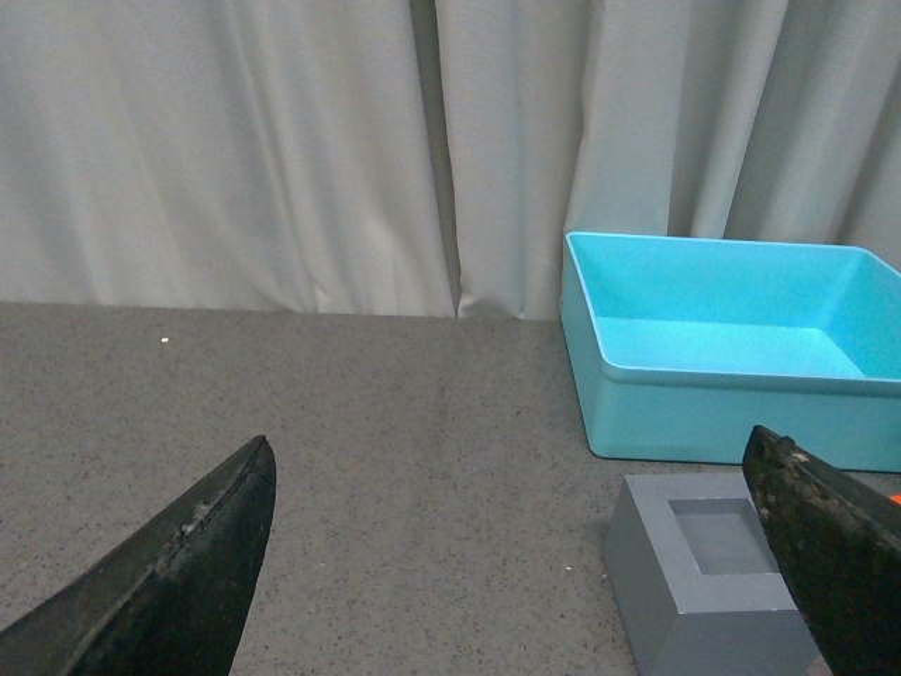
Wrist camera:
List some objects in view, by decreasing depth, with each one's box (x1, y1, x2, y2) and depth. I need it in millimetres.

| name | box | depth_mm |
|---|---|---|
| light blue plastic bin | [562, 232, 901, 472] | 608 |
| gray curtain | [0, 0, 901, 318] | 556 |

